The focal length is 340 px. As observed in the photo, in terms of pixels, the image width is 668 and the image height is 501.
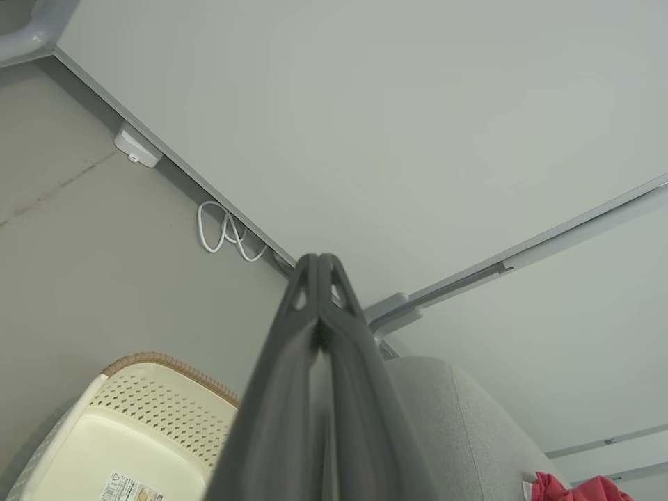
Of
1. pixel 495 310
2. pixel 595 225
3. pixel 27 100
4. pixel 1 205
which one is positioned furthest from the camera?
pixel 495 310

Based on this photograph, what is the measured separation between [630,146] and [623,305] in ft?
1.557

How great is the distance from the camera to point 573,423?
4.206 ft

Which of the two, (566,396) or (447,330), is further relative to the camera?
(566,396)

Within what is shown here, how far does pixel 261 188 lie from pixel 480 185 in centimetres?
47.4

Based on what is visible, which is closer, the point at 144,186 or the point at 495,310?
the point at 144,186

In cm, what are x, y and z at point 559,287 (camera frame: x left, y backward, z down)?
(-58.9, -88.5, 9.5)

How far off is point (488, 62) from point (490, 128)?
120mm

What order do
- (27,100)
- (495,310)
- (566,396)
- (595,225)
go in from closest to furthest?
(27,100) < (595,225) < (495,310) < (566,396)

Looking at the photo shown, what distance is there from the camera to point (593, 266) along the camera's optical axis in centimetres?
83.3

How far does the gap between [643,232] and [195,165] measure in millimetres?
1020

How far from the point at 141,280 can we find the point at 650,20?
0.964 m

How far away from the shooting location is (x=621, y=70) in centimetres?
56.8

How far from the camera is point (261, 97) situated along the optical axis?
24.74 inches

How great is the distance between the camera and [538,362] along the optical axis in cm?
108.1

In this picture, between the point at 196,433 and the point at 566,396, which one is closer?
the point at 196,433

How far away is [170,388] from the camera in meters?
0.428

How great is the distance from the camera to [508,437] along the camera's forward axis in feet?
2.056

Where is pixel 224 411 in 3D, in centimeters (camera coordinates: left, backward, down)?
(14.7, -45.6, 21.7)

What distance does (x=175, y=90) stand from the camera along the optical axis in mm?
627

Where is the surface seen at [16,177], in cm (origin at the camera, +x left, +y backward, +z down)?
(49.5, -50.0, -11.3)

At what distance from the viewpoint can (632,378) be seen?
108.7 cm

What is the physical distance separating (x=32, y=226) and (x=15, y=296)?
0.117 m
